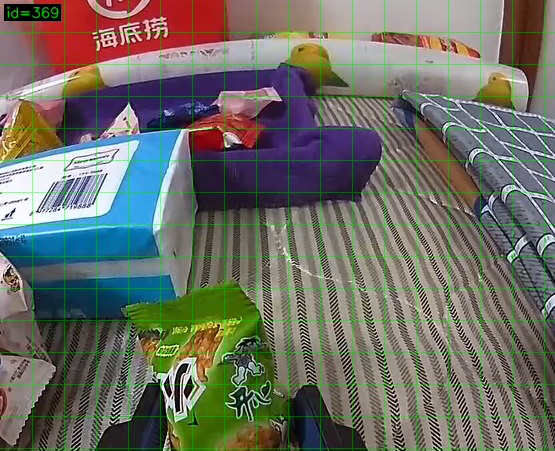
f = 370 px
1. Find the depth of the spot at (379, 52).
about 38.5 cm
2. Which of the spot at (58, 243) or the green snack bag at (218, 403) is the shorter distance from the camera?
the green snack bag at (218, 403)
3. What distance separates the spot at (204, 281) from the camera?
about 18.7 cm
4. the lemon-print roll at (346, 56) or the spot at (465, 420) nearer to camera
the spot at (465, 420)
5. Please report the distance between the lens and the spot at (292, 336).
about 16.1 cm
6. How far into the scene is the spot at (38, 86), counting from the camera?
about 35.7 cm
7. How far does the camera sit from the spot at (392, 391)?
about 13.8 cm
